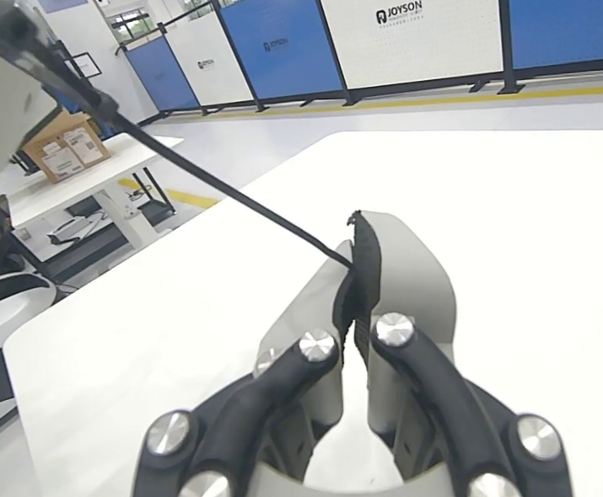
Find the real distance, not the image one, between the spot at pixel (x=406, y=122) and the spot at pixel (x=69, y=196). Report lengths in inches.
Roughly 71.3 inches in a straight line.

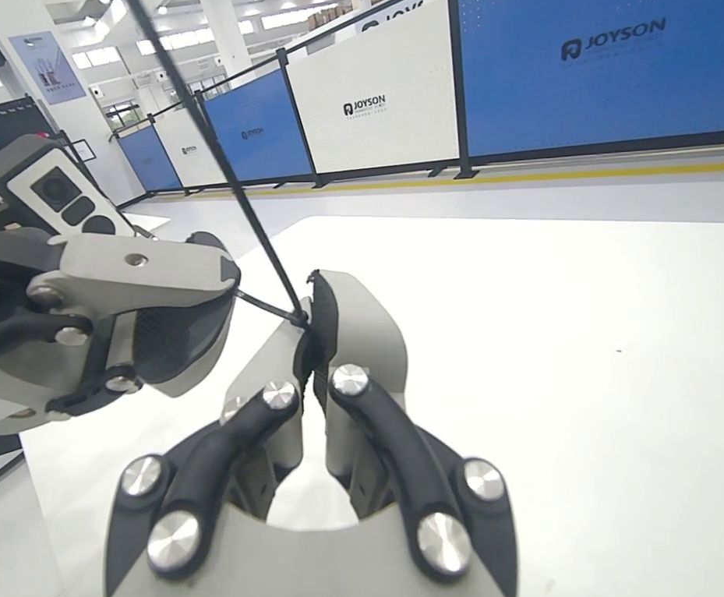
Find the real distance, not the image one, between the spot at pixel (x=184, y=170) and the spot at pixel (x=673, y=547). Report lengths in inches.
Roughly 193.9 inches in a straight line.

